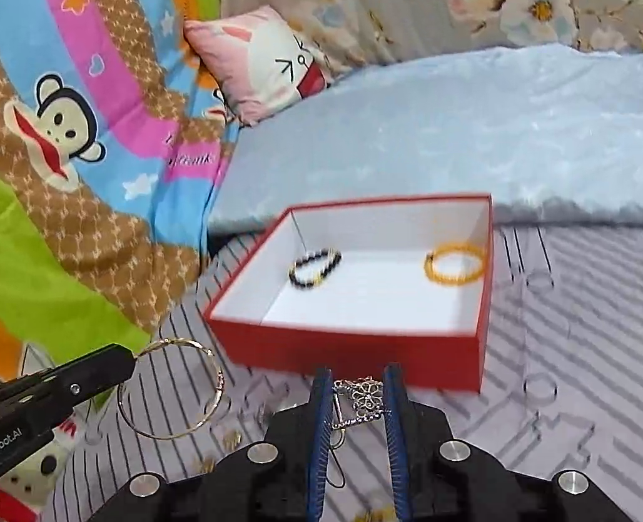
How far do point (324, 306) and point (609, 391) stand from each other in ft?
0.890

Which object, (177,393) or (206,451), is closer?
(206,451)

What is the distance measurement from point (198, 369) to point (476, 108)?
0.628 meters

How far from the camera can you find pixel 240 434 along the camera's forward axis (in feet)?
0.950

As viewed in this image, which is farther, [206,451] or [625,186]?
[625,186]

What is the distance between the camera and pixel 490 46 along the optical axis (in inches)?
36.32

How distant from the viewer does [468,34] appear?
3.028 ft

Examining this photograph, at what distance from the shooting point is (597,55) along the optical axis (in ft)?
2.478

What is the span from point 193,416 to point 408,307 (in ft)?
0.723

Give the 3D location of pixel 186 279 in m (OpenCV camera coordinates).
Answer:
(-0.195, 0.024, 0.534)

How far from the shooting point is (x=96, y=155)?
1.808 ft

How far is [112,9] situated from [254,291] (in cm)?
68.5

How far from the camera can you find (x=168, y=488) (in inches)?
2.54

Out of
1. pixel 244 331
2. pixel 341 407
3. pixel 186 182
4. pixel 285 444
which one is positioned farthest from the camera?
pixel 186 182

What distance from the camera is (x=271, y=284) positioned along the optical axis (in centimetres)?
41.9

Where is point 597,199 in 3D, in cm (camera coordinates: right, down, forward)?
(29.8, -7.2, 34.2)

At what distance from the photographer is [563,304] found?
287 mm

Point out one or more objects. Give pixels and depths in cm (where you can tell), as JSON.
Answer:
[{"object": "grey striped bedcover", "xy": [638, 395], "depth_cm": 19.5}, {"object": "orange bead bracelet", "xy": [455, 264]}, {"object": "light blue quilt", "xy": [545, 139], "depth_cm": 47.6}, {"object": "fine chain", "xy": [335, 457]}, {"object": "red box", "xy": [357, 351], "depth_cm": 26.6}, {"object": "black bead bracelet", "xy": [314, 267]}]
